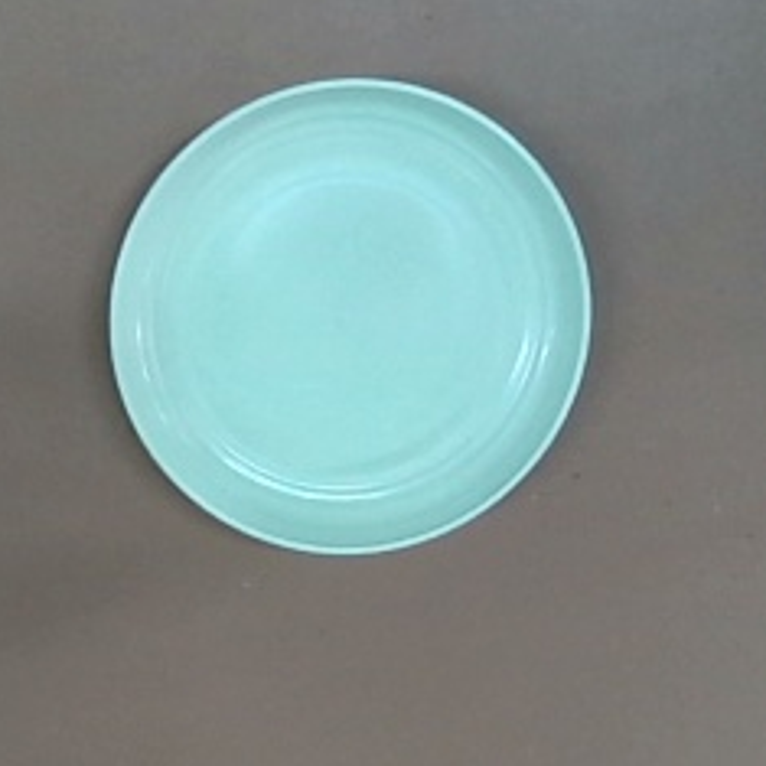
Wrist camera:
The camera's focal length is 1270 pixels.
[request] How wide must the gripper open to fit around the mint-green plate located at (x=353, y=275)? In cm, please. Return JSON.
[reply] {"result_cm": 19.9}
